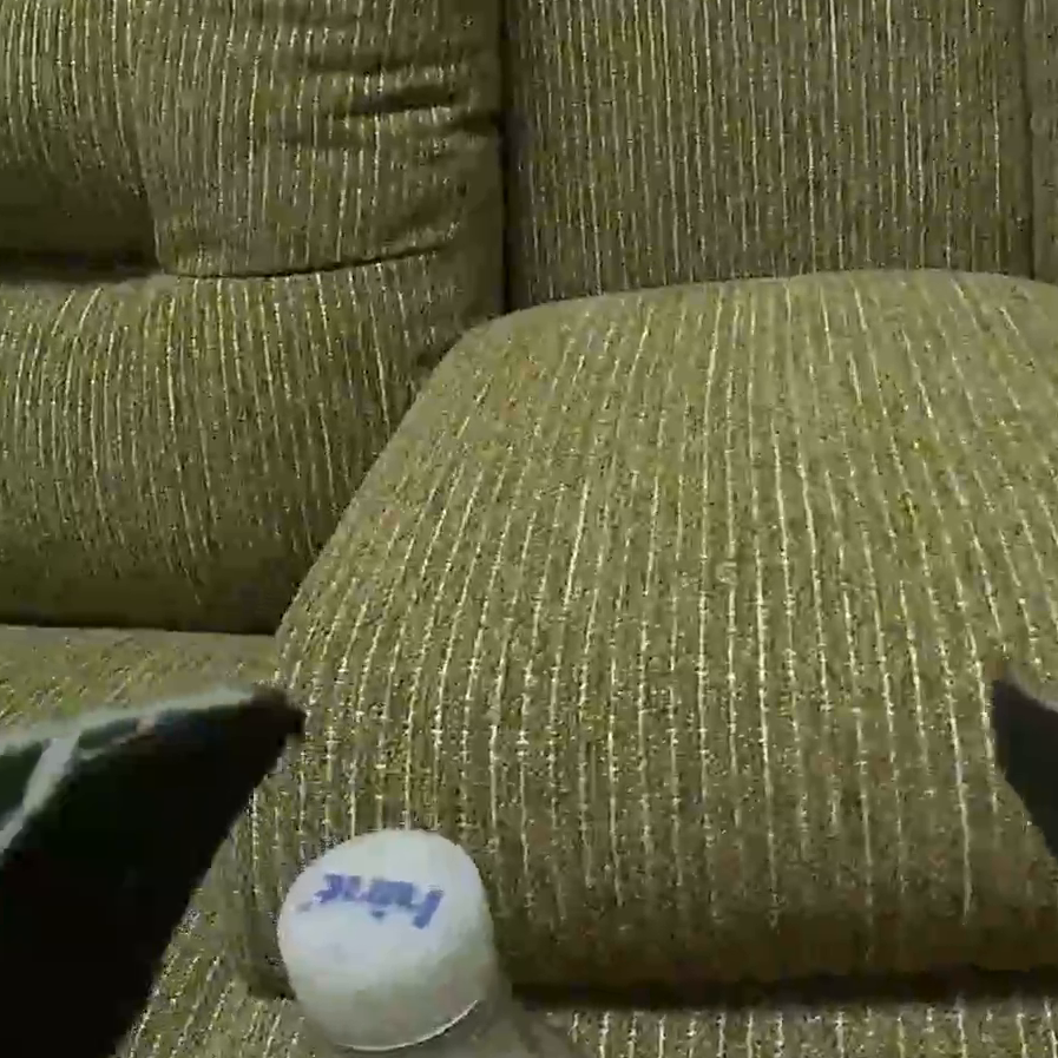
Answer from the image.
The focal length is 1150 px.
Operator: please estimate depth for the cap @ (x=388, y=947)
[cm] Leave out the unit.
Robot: 17.4
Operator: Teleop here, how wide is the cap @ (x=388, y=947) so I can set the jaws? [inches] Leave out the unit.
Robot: 1.3
